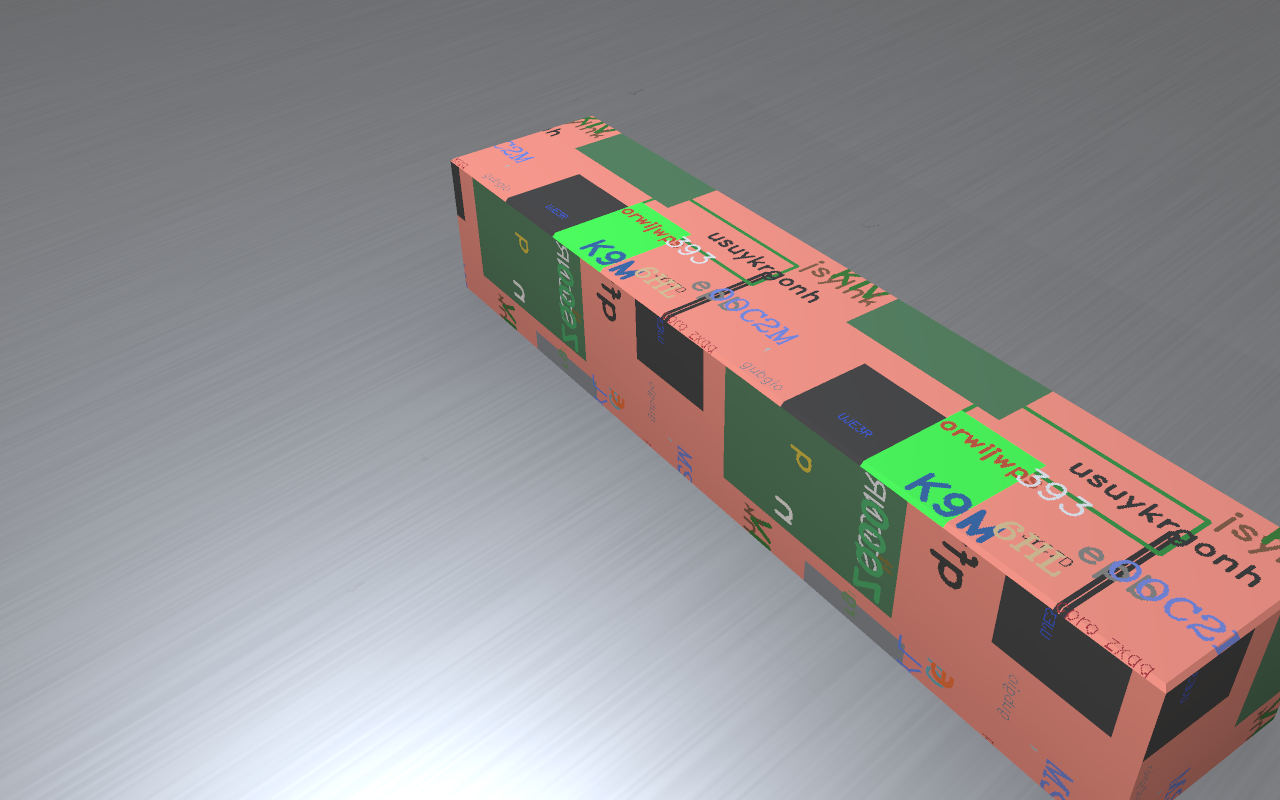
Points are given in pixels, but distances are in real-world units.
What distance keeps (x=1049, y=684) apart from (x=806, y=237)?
7.17 inches

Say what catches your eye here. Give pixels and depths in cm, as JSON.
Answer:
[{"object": "box", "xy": [894, 466], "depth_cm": 21.0}]

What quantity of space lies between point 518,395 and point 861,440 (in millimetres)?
102

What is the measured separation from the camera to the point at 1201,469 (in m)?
0.265

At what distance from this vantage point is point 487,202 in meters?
0.299

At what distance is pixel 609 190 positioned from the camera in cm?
29.2

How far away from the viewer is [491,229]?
0.303 meters

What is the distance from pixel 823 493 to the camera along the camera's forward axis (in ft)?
0.734

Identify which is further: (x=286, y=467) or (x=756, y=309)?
(x=286, y=467)

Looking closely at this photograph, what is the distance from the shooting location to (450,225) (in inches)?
14.16

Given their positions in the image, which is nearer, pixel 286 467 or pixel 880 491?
pixel 880 491

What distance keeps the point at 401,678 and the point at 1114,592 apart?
12.2 centimetres

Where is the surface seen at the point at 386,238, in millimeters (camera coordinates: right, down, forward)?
(-72, -46, 354)

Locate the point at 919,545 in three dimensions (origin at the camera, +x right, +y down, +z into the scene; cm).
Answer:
(4.6, 2.4, 20.6)

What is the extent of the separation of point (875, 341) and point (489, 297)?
0.117 m

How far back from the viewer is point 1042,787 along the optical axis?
20.2 centimetres

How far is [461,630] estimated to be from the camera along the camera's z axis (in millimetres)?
234

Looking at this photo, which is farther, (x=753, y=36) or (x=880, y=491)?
(x=753, y=36)
